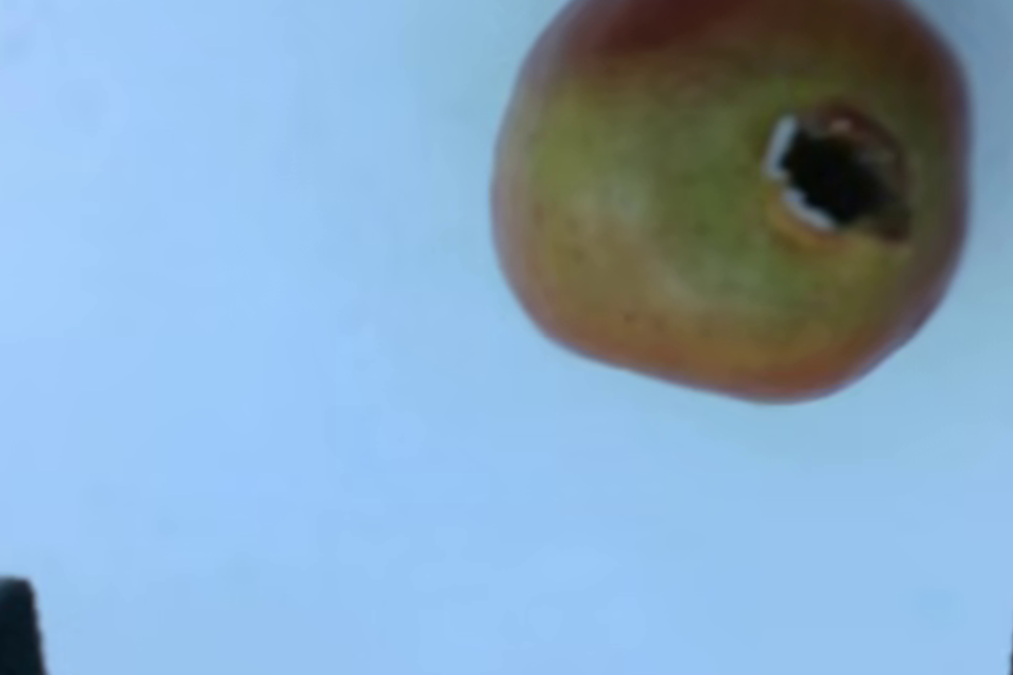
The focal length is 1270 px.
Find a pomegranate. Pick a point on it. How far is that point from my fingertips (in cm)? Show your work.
Where the fingertips would meet: pixel (534, 639), depth ≈ 12.0 cm
Pomegranate: pixel (740, 166), depth ≈ 17.9 cm
Forward = object depth − fingertip depth = 17.9 − 12.0 = 5.9 cm
Right of the fingertips ≈ 3.1 cm
Down from the fingertips ≈ -5.1 cm
Total distance = √(forward² + right² + down²) = √(5.9² + 3.1² + (-5.1)²) = 8.4 cm
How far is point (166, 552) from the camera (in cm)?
29.8
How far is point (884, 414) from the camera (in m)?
0.269
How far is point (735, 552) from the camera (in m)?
0.282
